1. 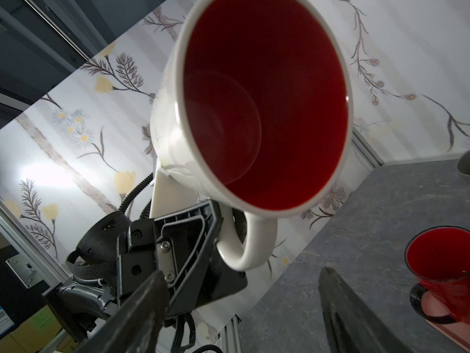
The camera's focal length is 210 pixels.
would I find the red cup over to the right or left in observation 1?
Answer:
right
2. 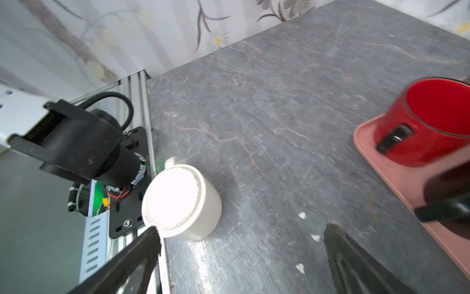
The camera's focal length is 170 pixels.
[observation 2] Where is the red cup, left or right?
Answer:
right
